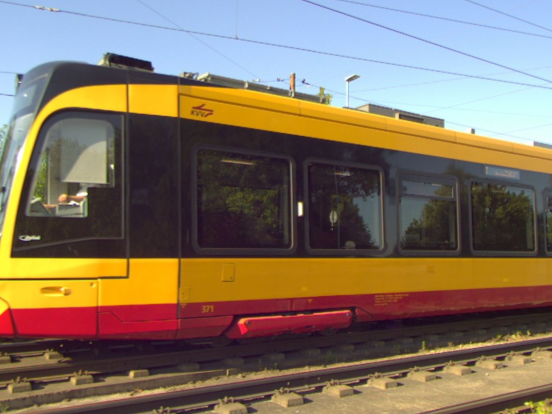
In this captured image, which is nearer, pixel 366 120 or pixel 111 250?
pixel 111 250

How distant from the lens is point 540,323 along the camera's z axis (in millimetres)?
10590

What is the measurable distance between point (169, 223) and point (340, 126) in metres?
3.04

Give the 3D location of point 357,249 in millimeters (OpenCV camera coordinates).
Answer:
(1149, 591, 7353)

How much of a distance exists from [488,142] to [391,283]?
351cm

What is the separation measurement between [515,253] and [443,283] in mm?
2132

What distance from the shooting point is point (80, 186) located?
553cm

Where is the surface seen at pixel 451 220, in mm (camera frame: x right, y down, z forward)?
(4137, 335, 12587)

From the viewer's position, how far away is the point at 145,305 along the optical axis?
568cm

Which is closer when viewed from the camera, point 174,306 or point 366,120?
point 174,306

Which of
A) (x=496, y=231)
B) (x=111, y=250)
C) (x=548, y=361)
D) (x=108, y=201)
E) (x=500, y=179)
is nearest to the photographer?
(x=111, y=250)

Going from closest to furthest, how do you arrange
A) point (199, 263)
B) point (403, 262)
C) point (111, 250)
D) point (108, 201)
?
point (111, 250) < point (199, 263) < point (108, 201) < point (403, 262)

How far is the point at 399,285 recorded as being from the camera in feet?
26.3

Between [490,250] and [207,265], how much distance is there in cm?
584

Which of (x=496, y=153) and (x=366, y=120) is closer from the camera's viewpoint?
(x=366, y=120)

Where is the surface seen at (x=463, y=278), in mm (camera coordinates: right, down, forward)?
(3184, 1185, 9004)

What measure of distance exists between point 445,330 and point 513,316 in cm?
226

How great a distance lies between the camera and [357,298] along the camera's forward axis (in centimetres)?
751

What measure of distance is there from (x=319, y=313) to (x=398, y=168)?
8.63 ft

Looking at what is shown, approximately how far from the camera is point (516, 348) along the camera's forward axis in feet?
25.2

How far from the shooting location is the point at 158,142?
7.30 m

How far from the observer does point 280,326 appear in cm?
670

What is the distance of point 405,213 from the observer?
8104 millimetres
